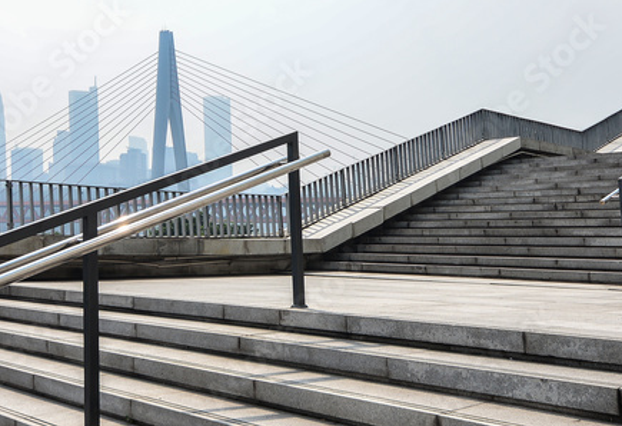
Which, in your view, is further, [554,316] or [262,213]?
[262,213]

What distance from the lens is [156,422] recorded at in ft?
12.7

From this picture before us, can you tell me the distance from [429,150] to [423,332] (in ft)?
34.7

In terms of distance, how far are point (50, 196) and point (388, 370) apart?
938 cm

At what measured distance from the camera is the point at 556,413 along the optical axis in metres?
3.02

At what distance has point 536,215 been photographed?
31.8 ft

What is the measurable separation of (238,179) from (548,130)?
54.9 feet

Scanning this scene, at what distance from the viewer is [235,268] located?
10.2m

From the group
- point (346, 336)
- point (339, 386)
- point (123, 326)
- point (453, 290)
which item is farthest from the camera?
point (453, 290)

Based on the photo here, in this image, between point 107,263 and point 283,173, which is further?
point 107,263

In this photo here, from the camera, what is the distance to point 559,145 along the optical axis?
19389 millimetres

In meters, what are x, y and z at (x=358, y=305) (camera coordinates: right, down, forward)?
(0.32, 0.60, 5.19)

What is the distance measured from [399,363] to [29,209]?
30.5ft

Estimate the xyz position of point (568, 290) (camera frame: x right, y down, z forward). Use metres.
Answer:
(2.15, 0.65, 6.46)

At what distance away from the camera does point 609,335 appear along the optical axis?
345 centimetres

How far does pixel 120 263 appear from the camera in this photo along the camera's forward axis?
30.1 feet

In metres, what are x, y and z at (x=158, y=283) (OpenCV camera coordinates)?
(-1.55, 0.71, 8.19)

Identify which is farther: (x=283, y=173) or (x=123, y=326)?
(x=123, y=326)

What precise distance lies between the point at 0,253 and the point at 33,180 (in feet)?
8.98

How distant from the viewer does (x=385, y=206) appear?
1143 centimetres

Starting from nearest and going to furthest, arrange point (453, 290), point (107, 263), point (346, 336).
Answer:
1. point (346, 336)
2. point (453, 290)
3. point (107, 263)

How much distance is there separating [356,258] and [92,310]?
6.53 meters

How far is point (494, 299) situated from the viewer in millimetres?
5619
